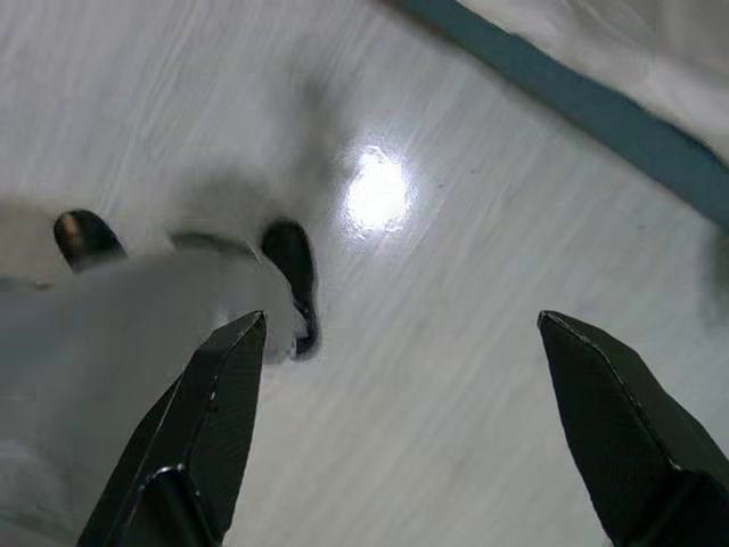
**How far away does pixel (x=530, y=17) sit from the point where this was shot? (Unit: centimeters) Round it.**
38 centimeters.

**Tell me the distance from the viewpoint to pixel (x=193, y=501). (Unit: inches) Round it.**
3 inches.

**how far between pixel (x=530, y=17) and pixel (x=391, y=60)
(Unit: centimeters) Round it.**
20 centimeters.

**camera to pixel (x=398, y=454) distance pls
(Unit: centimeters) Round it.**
67 centimeters.

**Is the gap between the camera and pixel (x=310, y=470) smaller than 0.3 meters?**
No.

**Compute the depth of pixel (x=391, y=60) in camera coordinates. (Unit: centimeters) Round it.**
55 centimeters.

